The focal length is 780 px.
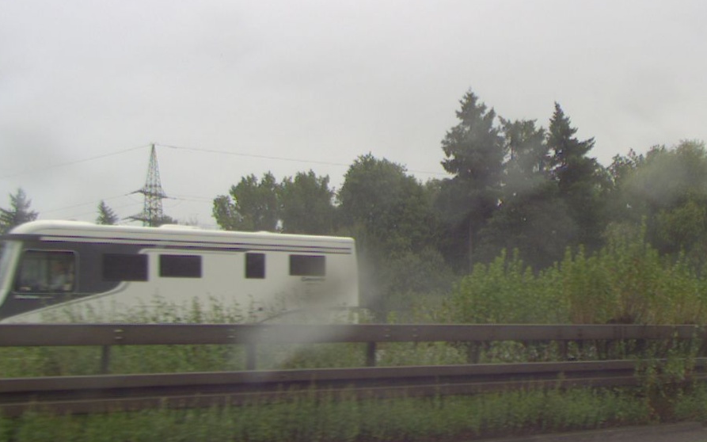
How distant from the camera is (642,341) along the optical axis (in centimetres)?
968

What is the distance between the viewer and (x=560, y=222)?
185 feet

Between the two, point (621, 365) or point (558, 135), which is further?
point (558, 135)

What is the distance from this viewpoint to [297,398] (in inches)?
284

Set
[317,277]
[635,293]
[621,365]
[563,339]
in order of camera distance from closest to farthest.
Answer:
1. [621,365]
2. [635,293]
3. [563,339]
4. [317,277]

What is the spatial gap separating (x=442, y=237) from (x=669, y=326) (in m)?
59.6

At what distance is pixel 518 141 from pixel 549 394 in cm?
6069

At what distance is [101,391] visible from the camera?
6.64 metres

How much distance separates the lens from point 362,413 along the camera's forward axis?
7.44m

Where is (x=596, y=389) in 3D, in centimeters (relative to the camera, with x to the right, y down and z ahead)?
(292, 193, 904)

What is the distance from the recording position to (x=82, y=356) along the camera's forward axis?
771 cm

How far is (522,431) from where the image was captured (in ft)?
26.3

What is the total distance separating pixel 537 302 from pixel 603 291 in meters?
1.57

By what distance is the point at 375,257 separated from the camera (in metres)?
21.8

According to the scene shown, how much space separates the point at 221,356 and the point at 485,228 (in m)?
52.6

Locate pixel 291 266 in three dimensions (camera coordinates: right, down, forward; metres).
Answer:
(-1.61, 1.16, 20.72)

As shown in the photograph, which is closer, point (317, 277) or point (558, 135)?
point (317, 277)

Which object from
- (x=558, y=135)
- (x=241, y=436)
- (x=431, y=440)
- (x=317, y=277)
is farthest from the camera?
(x=558, y=135)

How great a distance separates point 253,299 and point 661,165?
4601cm

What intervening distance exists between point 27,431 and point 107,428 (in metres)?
0.59

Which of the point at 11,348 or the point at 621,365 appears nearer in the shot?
the point at 11,348

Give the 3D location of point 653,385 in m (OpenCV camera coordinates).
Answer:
(3.75, 1.96, 9.36)

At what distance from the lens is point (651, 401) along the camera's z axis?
9.26 meters
